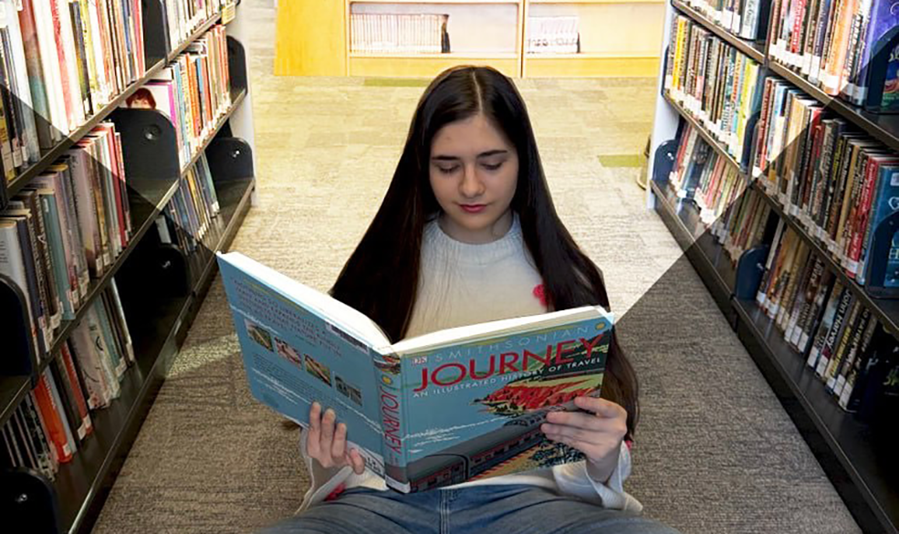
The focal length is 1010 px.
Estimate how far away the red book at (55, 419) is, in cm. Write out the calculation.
Edges: (37, 380), (68, 461)
Actual size ≈ 15.9 cm
Size in the image = √((68 − 37)² + (461 − 380)²) = 87 px
Depth = focal length × actual size ÷ size in the image = 1010 × 15.9 ÷ 87 = 184.6 cm
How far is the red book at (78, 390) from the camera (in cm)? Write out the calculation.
Edges: (63, 342), (87, 435)
Actual size ≈ 18.9 cm
Size in the image = √((87 − 63)² + (435 − 342)²) = 96 px
Depth = focal length × actual size ÷ size in the image = 1010 × 18.9 ÷ 96 = 198.8 cm
